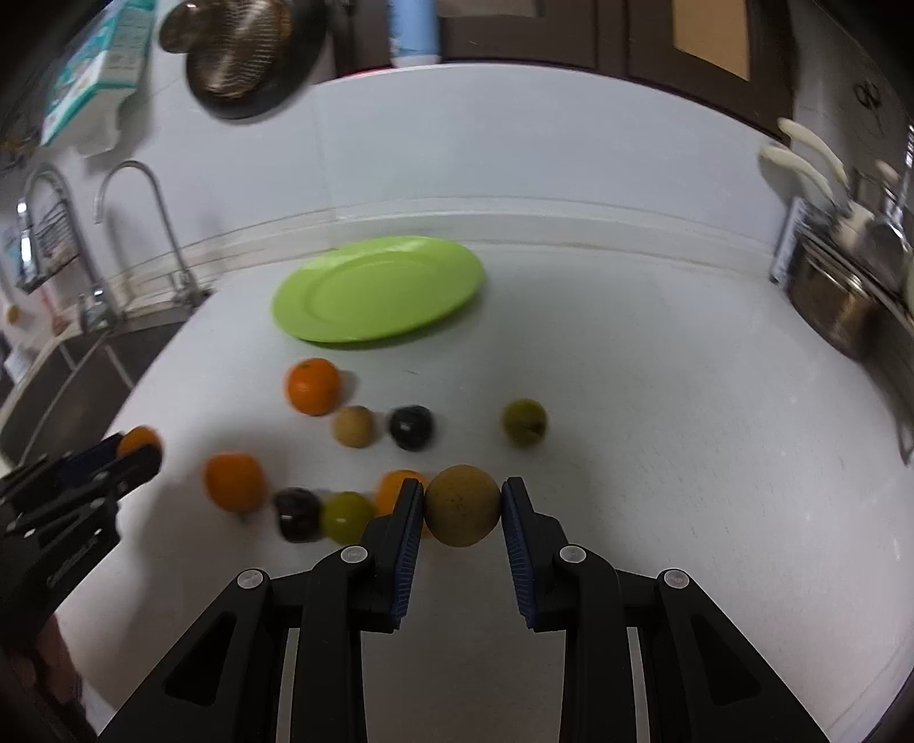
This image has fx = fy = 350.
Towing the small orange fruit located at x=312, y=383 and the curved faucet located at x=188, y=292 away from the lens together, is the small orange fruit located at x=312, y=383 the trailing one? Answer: Yes.
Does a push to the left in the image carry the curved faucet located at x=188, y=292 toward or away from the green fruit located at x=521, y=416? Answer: Away from.
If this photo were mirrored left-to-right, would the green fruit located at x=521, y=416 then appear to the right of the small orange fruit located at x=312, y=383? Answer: No.
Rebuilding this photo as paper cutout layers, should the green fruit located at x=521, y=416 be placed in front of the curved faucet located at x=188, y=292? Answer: Yes.
